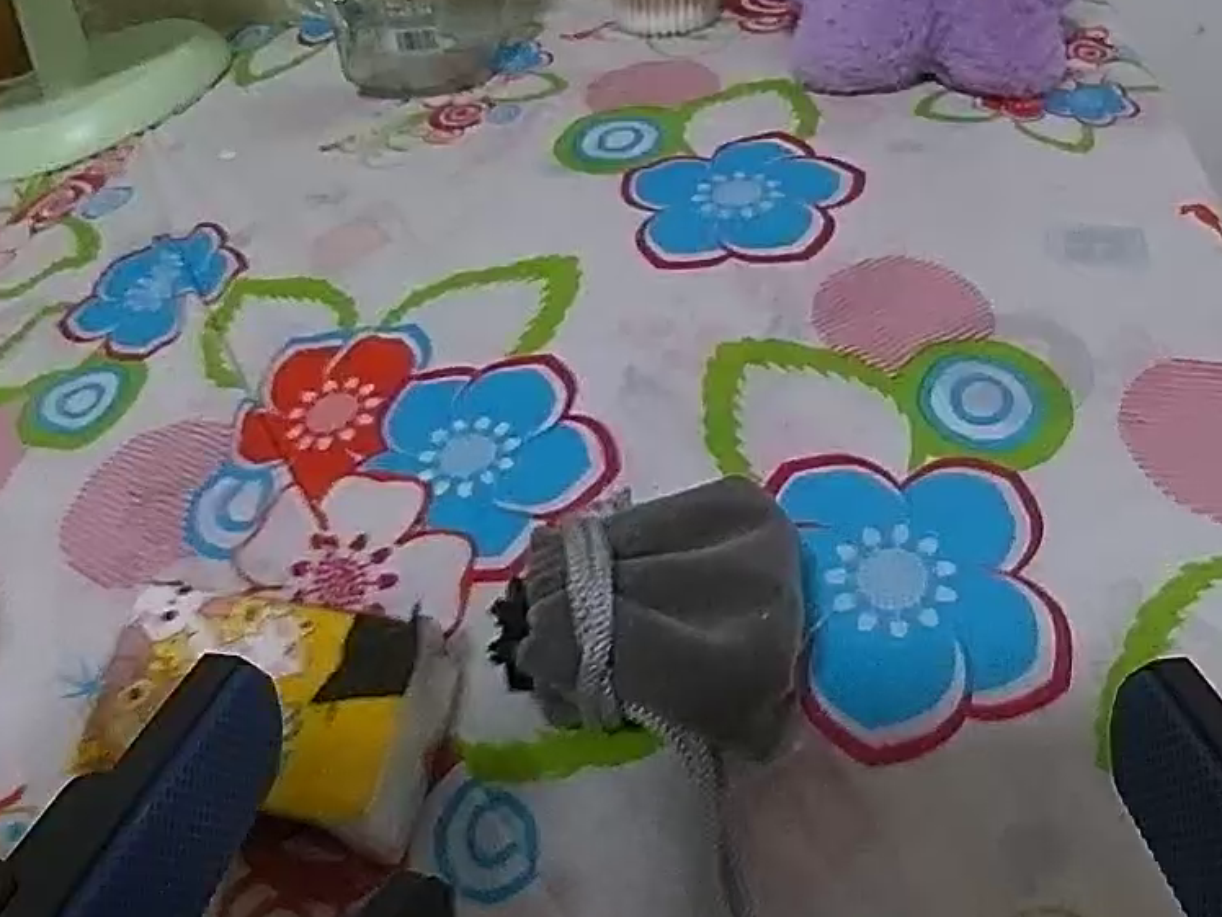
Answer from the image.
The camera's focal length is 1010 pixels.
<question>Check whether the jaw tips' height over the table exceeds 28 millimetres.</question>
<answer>yes</answer>
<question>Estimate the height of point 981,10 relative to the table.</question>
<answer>around 39 millimetres</answer>
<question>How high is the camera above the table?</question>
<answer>around 179 millimetres</answer>
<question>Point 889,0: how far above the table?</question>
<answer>around 42 millimetres</answer>
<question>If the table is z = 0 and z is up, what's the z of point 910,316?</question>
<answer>around 0 millimetres</answer>
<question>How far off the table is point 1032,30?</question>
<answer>around 29 millimetres</answer>
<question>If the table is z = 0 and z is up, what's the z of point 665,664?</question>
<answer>around 30 millimetres</answer>
